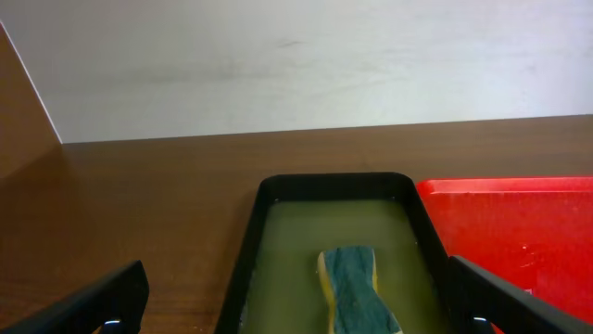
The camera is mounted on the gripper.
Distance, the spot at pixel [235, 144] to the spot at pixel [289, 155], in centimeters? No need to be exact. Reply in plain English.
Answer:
~12 cm
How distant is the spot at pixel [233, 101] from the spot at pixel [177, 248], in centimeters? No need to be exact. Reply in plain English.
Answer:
Roughly 34 cm in a straight line.
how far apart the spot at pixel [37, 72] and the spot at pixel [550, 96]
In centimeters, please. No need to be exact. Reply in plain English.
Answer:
Just about 100 cm.
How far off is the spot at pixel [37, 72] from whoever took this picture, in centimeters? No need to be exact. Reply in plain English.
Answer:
About 59 cm from the camera.
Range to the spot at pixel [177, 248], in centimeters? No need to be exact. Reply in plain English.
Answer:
Maybe 35 cm.
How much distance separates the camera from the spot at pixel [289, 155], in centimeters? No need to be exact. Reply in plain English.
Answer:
About 53 cm from the camera.
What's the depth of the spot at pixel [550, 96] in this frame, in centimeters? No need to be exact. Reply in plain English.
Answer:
Roughly 57 cm.
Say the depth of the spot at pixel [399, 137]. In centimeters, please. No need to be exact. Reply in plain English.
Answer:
The depth is 56 cm.
